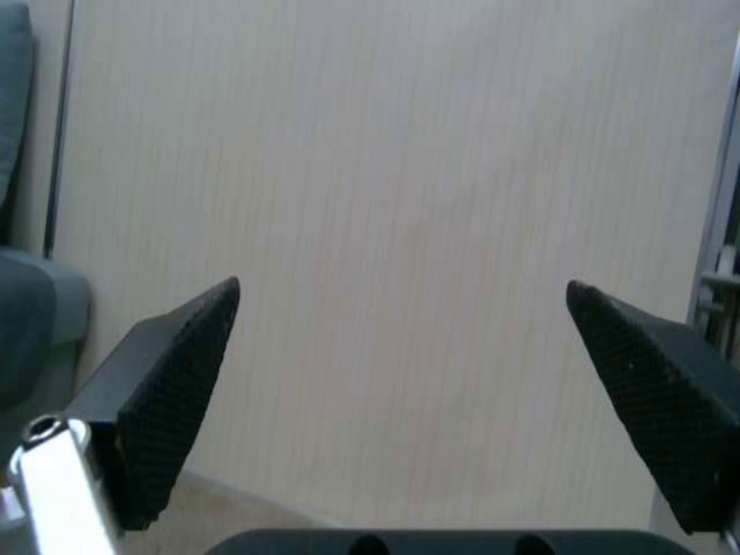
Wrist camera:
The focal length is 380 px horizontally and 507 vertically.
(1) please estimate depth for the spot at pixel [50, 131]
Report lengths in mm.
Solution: I'd estimate 837 millimetres.
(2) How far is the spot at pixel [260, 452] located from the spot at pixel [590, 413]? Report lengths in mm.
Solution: The distance is about 684 millimetres.
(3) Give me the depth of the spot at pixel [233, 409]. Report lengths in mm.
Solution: I'd say 829 millimetres.
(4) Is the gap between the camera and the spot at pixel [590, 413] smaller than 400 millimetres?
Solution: No
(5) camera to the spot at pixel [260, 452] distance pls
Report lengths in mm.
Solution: It's 828 millimetres away.
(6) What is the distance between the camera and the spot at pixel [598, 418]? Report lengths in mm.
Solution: About 720 millimetres.
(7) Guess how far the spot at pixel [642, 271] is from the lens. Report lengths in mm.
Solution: Close to 688 millimetres.
